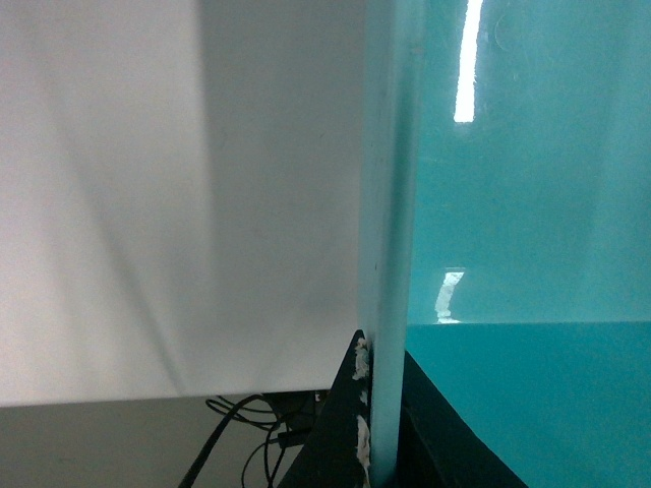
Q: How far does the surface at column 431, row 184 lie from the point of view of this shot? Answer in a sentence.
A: The distance from the camera to the surface at column 431, row 184 comes out to 15.6cm.
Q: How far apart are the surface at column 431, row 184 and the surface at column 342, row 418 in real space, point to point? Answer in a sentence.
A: The real-world distance between the surface at column 431, row 184 and the surface at column 342, row 418 is approximately 10.9cm.
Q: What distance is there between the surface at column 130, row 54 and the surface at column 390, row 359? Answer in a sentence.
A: Measured in 3D, the distance from the surface at column 130, row 54 to the surface at column 390, row 359 is 19.2cm.
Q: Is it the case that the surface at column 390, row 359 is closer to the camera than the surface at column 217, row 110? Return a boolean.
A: true
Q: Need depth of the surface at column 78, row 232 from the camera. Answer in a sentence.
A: The surface at column 78, row 232 is at a depth of 20.0cm.
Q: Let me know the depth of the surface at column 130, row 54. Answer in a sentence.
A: In this image, the depth of the surface at column 130, row 54 is roughly 18.8cm.
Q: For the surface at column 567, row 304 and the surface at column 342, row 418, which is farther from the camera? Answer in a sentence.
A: Comparing the surface at column 567, row 304 with the surface at column 342, row 418, the object at greater depth is the surface at column 567, row 304.
